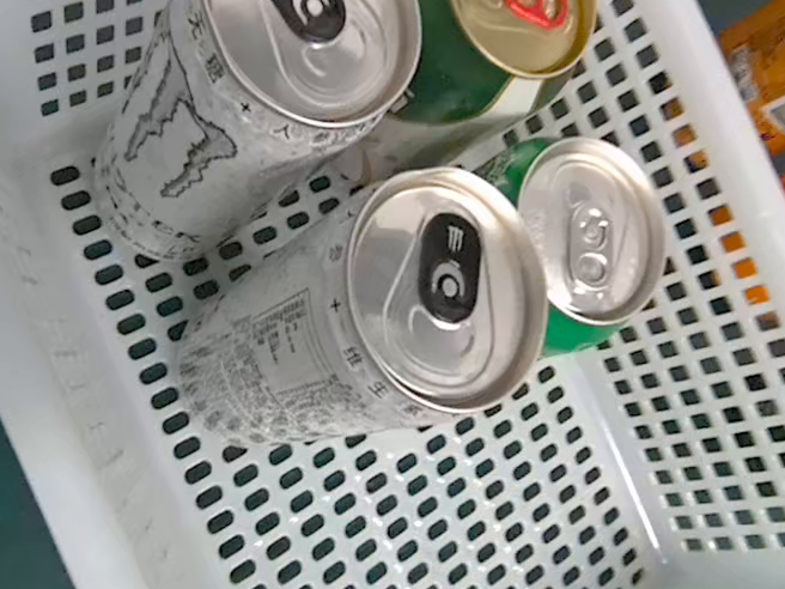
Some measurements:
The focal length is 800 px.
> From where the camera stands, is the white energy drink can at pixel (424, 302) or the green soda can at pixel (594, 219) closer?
The white energy drink can
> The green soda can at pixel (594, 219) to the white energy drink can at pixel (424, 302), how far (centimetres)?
~8.2 cm
